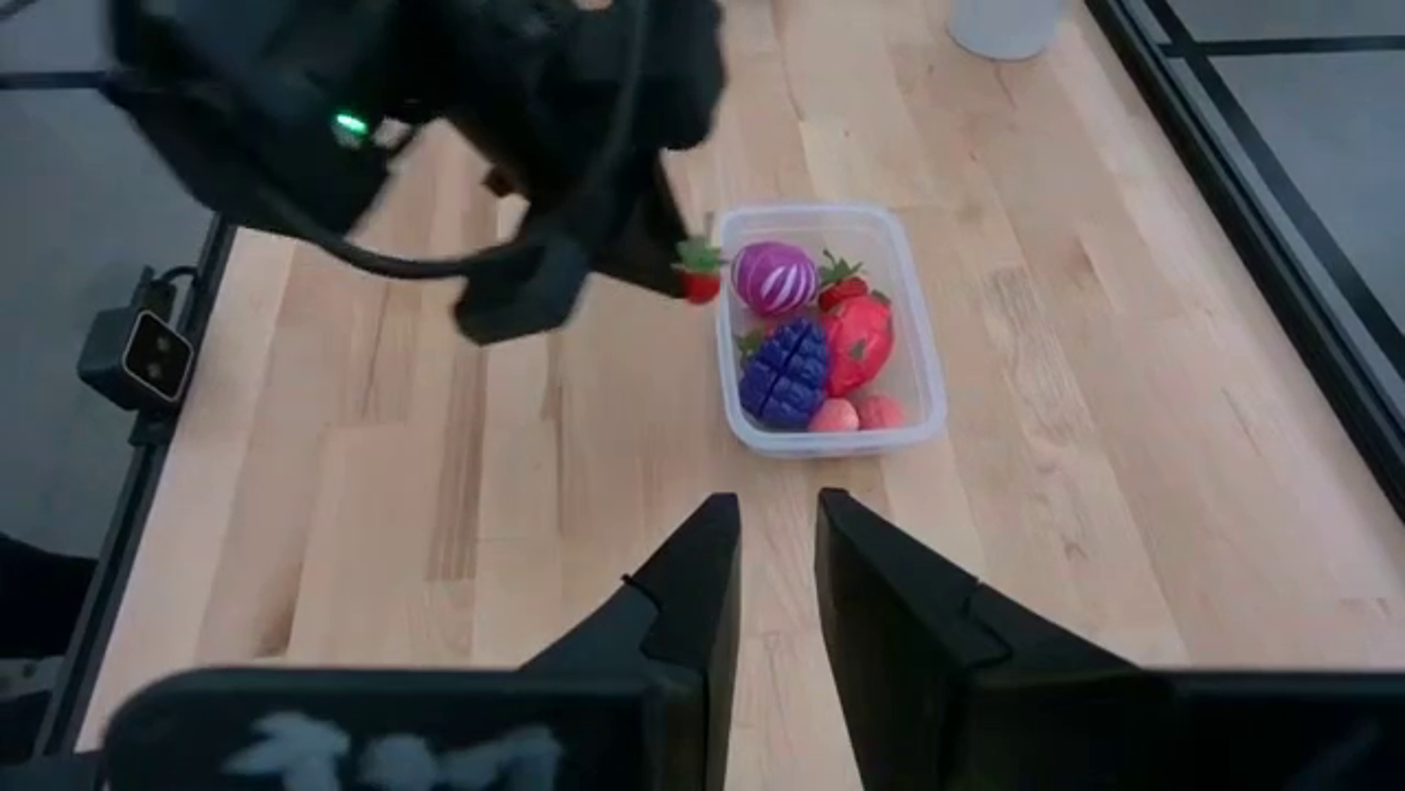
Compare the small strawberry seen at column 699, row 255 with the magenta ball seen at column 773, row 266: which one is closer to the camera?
small strawberry
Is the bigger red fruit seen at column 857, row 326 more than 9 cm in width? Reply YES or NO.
NO
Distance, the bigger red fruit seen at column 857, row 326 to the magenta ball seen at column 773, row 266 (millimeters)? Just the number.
64
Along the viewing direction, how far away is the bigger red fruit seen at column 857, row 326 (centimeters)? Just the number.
41.0
